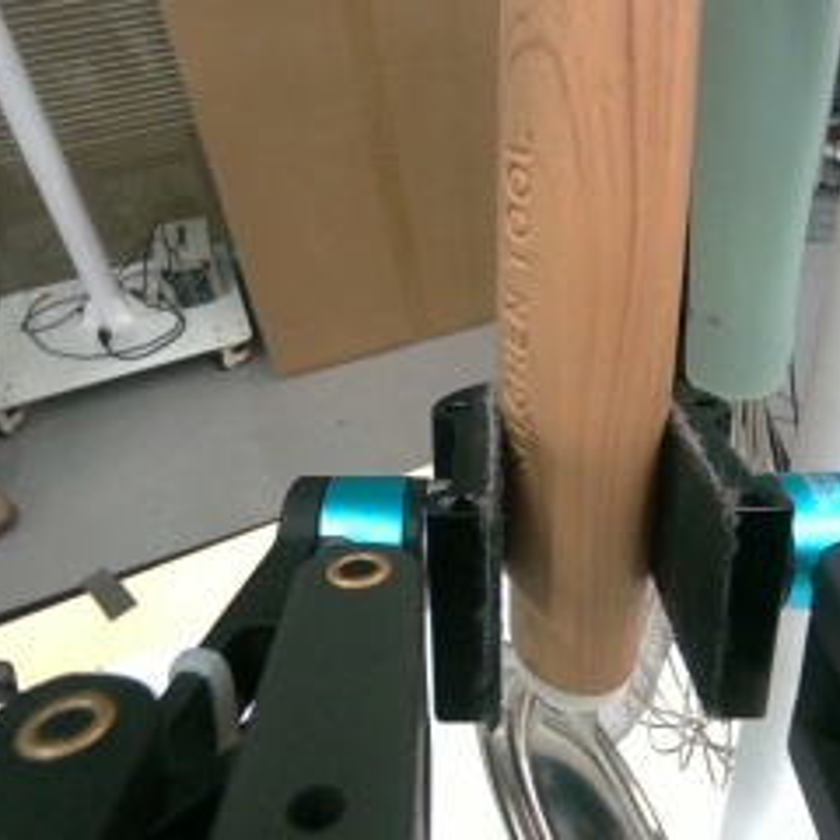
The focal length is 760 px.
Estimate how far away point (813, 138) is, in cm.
12.9
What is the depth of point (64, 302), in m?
2.145
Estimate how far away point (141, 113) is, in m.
2.073
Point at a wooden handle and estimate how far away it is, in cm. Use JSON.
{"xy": [596, 54], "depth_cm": 7.6}
